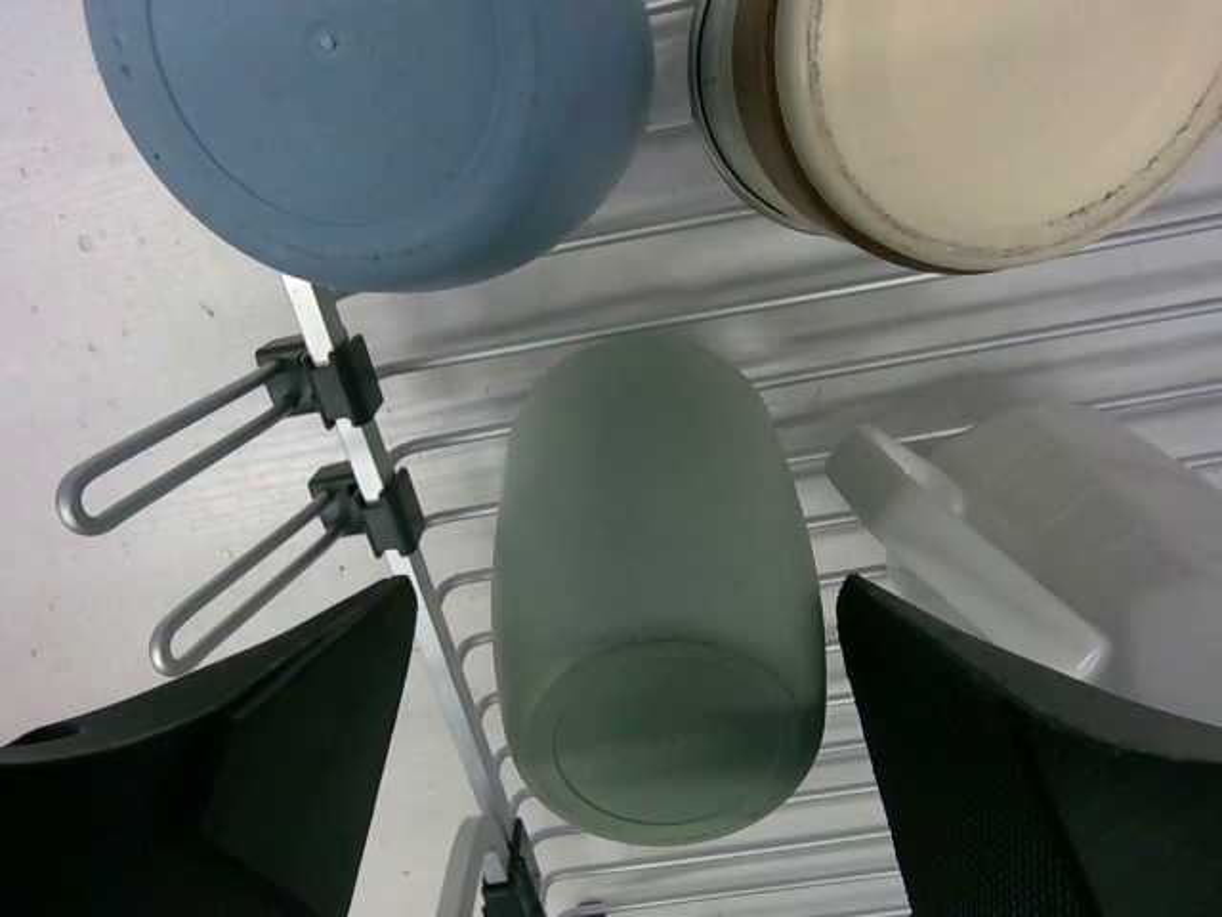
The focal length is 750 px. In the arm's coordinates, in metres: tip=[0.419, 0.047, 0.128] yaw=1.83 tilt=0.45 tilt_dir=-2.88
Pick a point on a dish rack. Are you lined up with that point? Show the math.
Dish rack: at (995, 325)
Going straight down, the gripper lands at: (619, 560)
Offset right in the image ≈ 0.123 m
Offset up in the image ≈ 0.018 m
Image right, in the arm's axes = (cos(yaw), sin(yaw)) = (cos(1.83), sin(1.83)) = (-0.256, 0.967)
Image up, in the arm's axes = (-sin(yaw), cos(yaw)) = (-0.967, -0.256)
Move = offset right × image right + offset up × image up = 0.123 × (-0.256, 0.967) + 0.018 × (-0.967, -0.256) = (-0.049, 0.114) m
Goal = tip + move = (0.419, 0.047) + (-0.049, 0.114) = (0.370, 0.161) m
Distance to move = √((-0.049)² + 0.114²) = 0.124 m
Lined up (within 0.02 m)? 0.124 ≥ 0.02, so no
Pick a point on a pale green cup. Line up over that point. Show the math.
Pale green cup: at (648, 554)
Going straight down, the gripper lands at: (619, 560)
Offset right in the image ≈ 0.005 m
Offset up in the image ≈ 0.014 m
Image right, in the arm's axes = (cos(yaw), sin(yaw)) = (cos(1.83), sin(1.83)) = (-0.256, 0.967)
Image up, in the arm's axes = (-sin(yaw), cos(yaw)) = (-0.967, -0.256)
Move = offset right × image right + offset up × image up = 0.005 × (-0.256, 0.967) + 0.014 × (-0.967, -0.256) = (-0.015, 0.001) m
Goal = tip + move = (0.419, 0.047) + (-0.015, 0.001) = (0.404, 0.048) m
Distance to move = √((-0.015)² + 0.001²) = 0.015 m
Lined up already (within 0.02 m)? 0.015 < 0.02, so yes
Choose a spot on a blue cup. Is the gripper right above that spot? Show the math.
Blue cup: at (365, 115)
Going straight down, the gripper lands at: (619, 560)
Offset right in the image ≈ -0.027 m
Offset up in the image ≈ 0.079 m
Image right, in the arm's axes = (cos(yaw), sin(yaw)) = (cos(1.83), sin(1.83)) = (-0.256, 0.967)
Image up, in the arm's axes = (-sin(yaw), cos(yaw)) = (-0.967, -0.256)
Move = offset right × image right + offset up × image up = -0.027 × (-0.256, 0.967) + 0.079 × (-0.967, -0.256) = (-0.069, -0.046) m
Goal = tip + move = (0.419, 0.047) + (-0.069, -0.046) = (0.350, 0.001) m
Distance to move = √((-0.069)² + (-0.046)²) = 0.083 m
Lined up (within 0.02 m)? 0.083 ≥ 0.02, so no
